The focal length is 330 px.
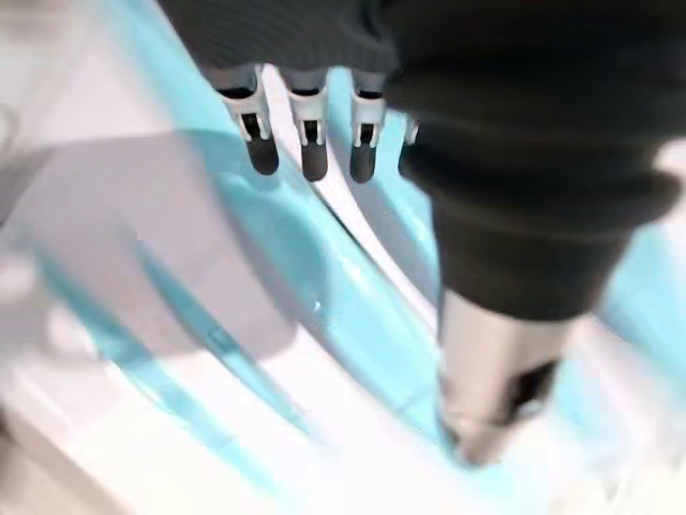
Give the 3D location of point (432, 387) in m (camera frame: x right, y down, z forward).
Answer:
(0.062, 0.068, 0.212)

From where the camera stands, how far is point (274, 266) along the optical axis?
0.678 feet

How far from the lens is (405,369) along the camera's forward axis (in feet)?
0.693

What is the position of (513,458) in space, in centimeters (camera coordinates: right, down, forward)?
(11.9, 11.8, 22.0)

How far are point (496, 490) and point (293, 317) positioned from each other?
19.1 cm

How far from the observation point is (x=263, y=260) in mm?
207

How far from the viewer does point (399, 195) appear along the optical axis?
176 mm

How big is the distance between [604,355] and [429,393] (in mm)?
99

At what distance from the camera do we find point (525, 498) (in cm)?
23.1

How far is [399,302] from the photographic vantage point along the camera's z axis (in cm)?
19.7

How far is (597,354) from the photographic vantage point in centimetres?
18.4

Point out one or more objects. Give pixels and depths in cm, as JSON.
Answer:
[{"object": "blue drawer fronts", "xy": [354, 355], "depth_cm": 21.6}]

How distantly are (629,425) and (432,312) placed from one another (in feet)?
0.448

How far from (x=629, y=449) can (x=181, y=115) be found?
13.09 inches

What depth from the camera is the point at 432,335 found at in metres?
0.200
